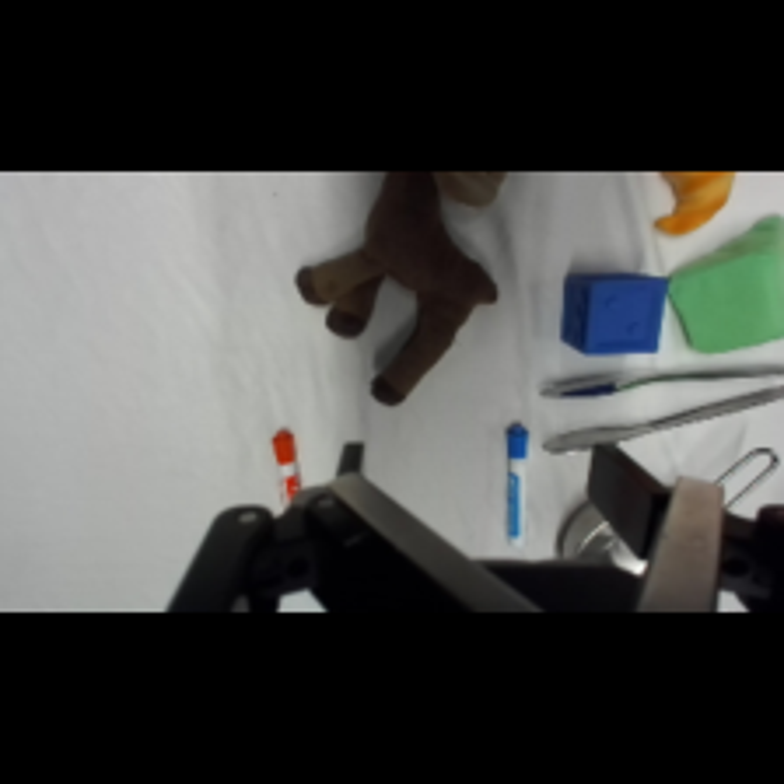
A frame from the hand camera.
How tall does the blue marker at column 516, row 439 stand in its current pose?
1.6 cm
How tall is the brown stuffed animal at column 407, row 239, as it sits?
5.2 cm
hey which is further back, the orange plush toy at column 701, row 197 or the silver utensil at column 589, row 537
The silver utensil
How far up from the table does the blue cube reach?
4.4 cm
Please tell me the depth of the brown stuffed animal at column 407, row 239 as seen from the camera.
32.4 cm
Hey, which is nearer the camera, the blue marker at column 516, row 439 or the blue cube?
The blue cube
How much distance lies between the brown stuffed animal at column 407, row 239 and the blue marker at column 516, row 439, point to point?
19.9 cm
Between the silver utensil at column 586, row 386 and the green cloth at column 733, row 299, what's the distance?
12.7 cm
